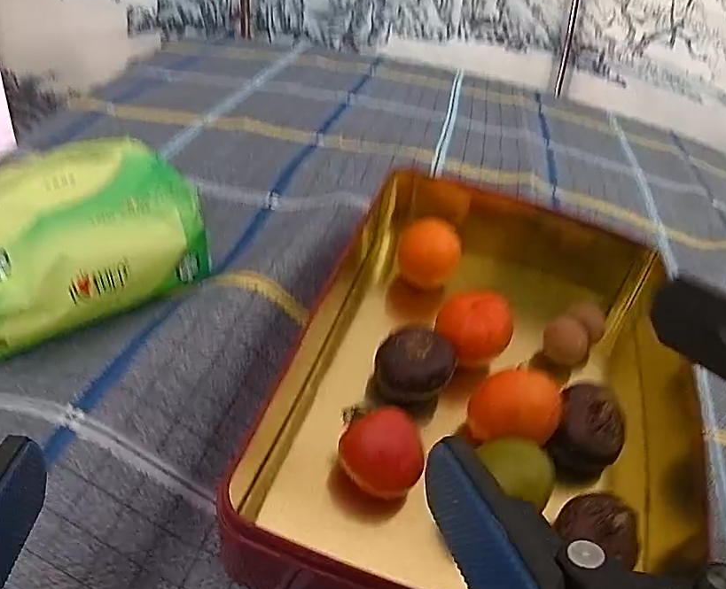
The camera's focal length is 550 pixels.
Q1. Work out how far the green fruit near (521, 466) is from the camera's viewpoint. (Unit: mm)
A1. 195

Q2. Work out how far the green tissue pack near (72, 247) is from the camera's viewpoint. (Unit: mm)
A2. 227

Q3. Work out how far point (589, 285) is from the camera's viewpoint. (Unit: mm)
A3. 332

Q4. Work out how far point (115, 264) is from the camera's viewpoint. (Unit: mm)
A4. 240

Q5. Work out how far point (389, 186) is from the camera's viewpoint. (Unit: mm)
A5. 306

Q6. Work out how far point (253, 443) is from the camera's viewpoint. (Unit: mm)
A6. 170

